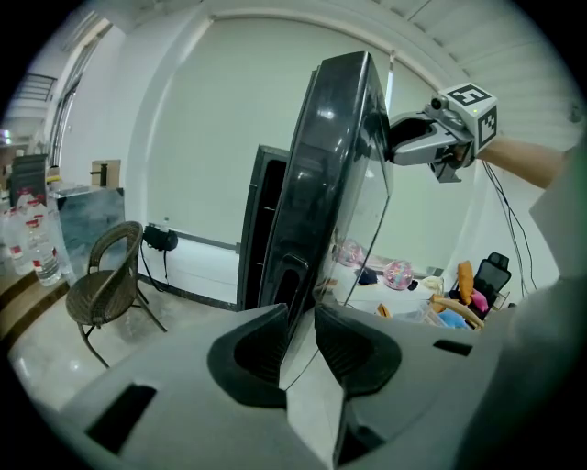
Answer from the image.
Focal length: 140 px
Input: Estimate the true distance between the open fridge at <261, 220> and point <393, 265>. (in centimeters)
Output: I'd say 125.0 cm.
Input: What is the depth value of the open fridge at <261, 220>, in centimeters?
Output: Depth: 42.4 cm.
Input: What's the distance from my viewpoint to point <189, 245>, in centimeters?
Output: Around 97.0 cm.
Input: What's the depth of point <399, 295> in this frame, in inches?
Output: 42.8 in, roughly.
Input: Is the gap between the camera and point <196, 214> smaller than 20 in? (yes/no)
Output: No.
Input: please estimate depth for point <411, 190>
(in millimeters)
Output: Roughly 995 mm from the viewpoint.
